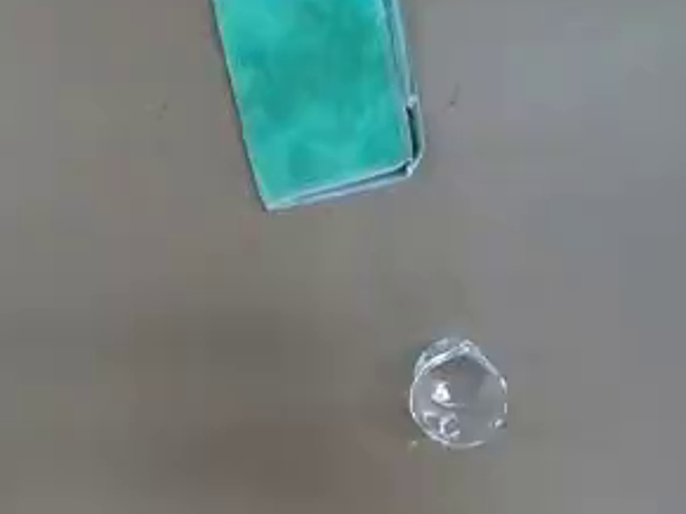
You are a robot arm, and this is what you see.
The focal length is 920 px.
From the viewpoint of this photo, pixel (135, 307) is 25.2 inches away.
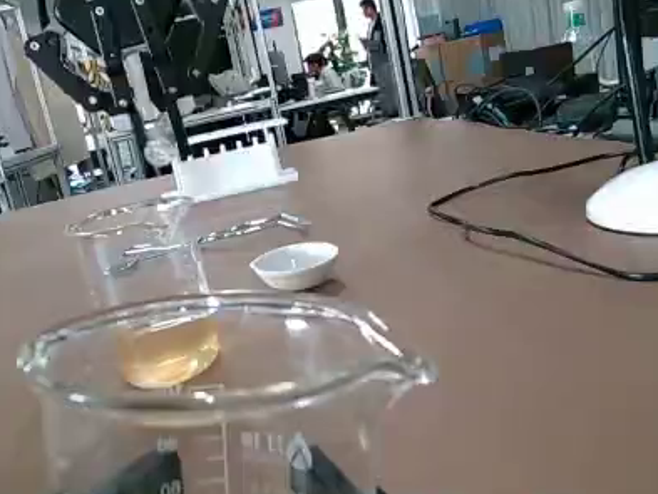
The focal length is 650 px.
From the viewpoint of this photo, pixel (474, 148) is 38.3 inches away.
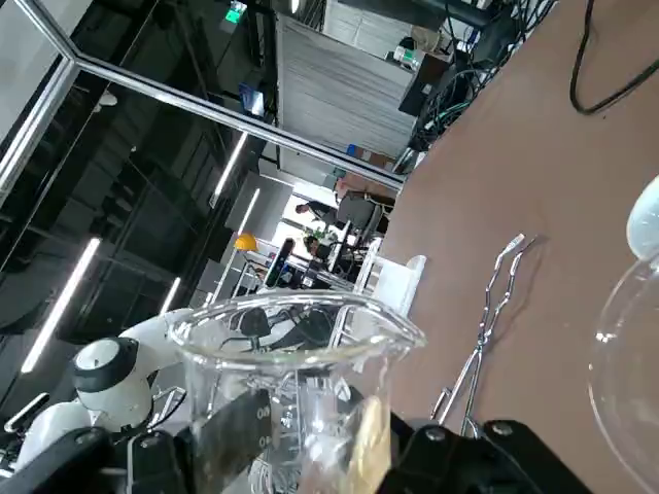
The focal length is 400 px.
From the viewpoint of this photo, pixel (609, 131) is 13.4 inches away.
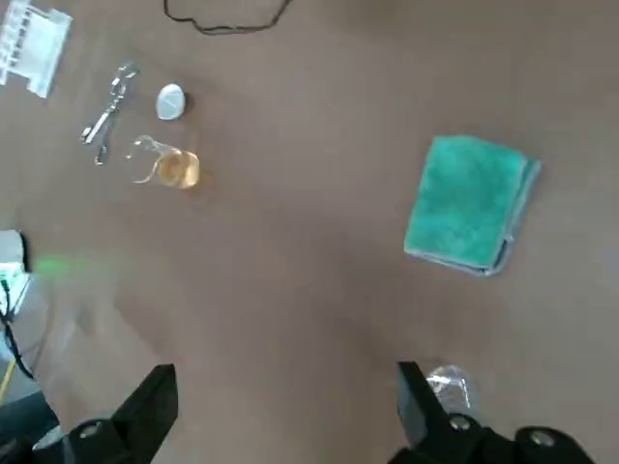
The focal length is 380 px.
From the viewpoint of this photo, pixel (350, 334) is 20.0 inches away.
